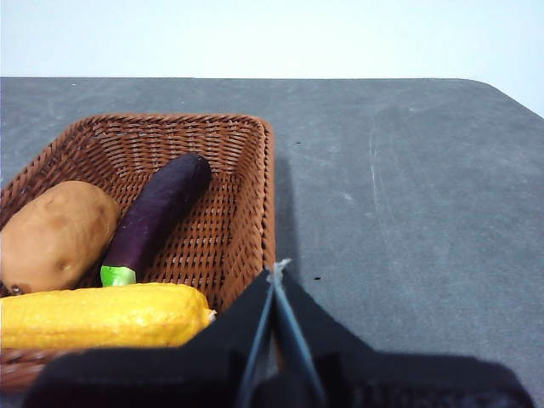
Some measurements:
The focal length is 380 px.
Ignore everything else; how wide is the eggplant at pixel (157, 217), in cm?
roughly 3.8cm
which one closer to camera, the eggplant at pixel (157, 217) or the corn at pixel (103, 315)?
the corn
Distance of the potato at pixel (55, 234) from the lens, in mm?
roughly 230mm
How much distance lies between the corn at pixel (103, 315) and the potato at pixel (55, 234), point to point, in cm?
roughly 6.6cm
